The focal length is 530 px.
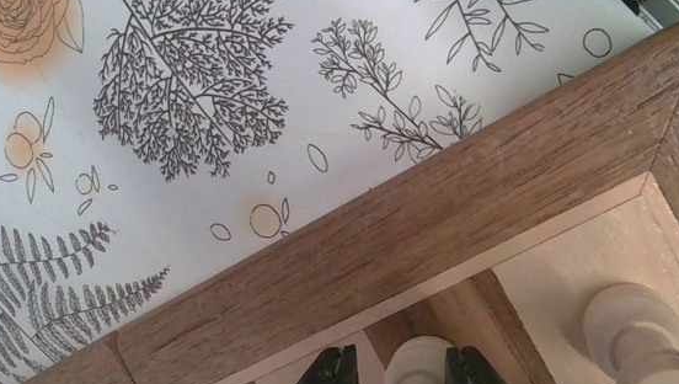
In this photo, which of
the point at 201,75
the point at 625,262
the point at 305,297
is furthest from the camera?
the point at 201,75

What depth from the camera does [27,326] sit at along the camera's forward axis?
0.578ft

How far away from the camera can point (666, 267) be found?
0.296 feet

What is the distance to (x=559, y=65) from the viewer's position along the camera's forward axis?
0.11 meters

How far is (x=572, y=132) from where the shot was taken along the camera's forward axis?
9.2 centimetres

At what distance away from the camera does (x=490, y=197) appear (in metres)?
0.10

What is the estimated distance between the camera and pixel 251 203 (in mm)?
144

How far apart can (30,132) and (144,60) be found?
1.78 inches

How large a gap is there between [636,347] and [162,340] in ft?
0.33

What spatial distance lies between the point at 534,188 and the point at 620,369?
35 millimetres

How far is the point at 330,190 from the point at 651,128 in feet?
0.25

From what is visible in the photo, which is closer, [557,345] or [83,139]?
[557,345]

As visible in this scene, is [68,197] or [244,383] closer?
[244,383]

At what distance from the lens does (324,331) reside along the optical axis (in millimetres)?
114

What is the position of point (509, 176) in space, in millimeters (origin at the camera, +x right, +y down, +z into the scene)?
(32, -3, 97)

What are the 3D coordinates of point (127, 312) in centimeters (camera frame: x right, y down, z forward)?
(-6.2, 3.5, 16.3)

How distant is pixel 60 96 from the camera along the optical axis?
0.16 meters

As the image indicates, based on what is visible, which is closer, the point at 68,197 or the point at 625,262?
the point at 625,262

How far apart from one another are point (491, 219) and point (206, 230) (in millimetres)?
83

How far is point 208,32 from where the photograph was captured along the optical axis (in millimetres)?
140

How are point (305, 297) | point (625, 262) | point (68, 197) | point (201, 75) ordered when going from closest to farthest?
point (625, 262) < point (305, 297) < point (201, 75) < point (68, 197)

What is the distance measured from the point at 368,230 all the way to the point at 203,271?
0.06 metres

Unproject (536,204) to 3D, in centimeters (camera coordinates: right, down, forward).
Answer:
(3.7, 0.2, 9.6)
